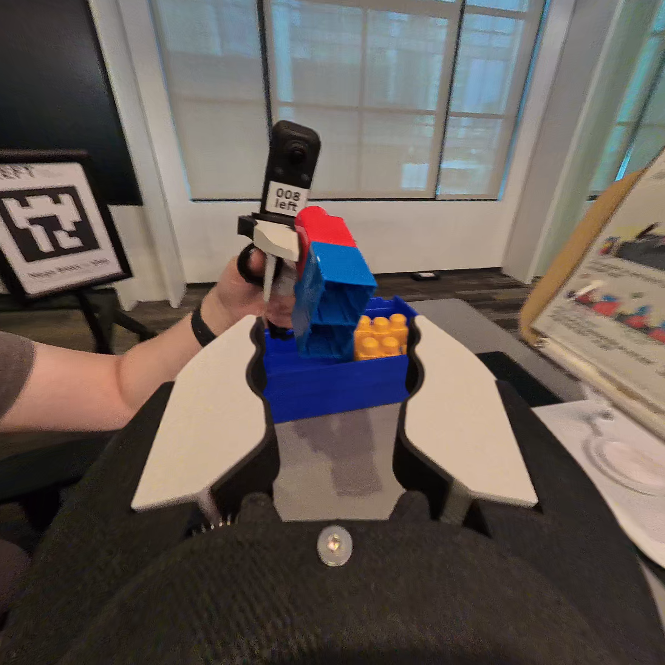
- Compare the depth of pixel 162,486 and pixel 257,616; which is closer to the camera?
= pixel 257,616
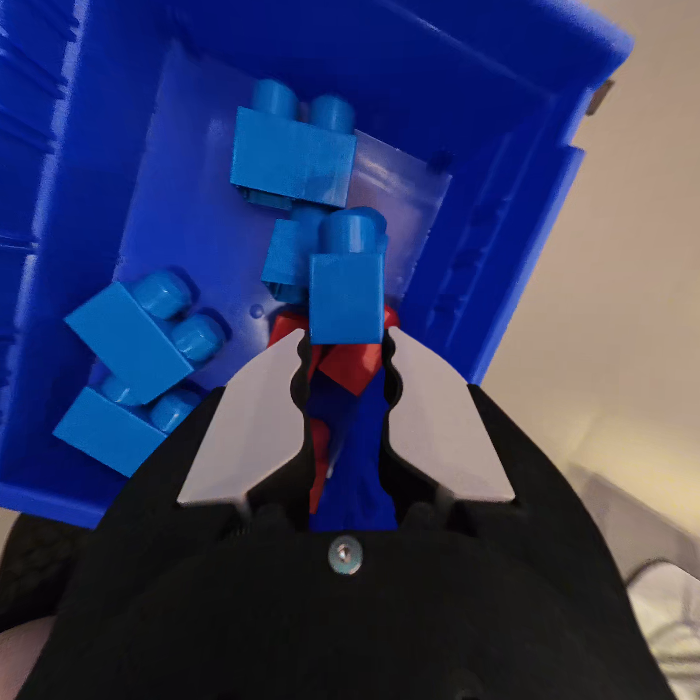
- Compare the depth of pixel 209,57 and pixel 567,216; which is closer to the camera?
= pixel 209,57
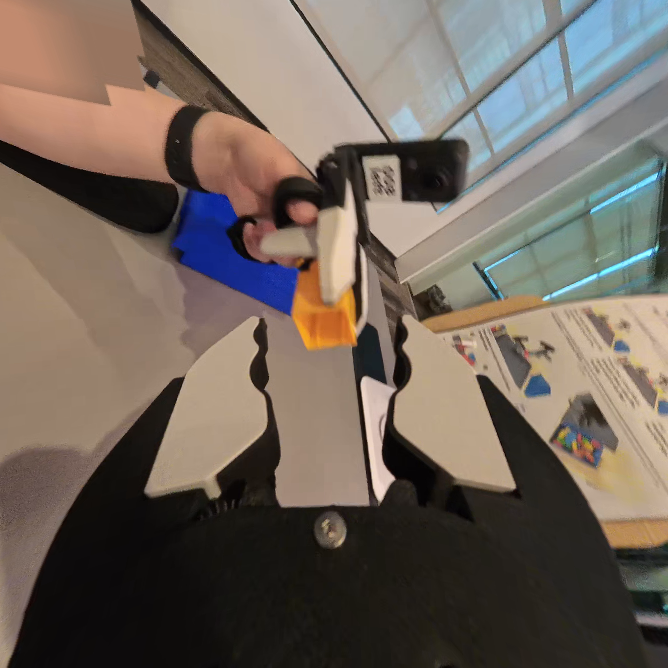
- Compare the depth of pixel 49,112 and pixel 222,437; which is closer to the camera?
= pixel 222,437
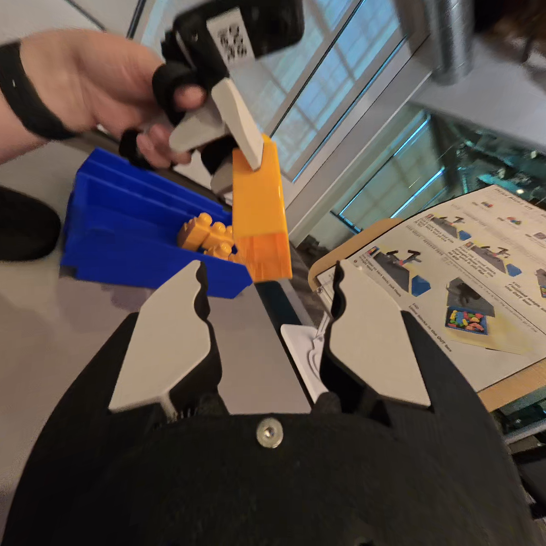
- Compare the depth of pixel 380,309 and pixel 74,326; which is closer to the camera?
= pixel 380,309
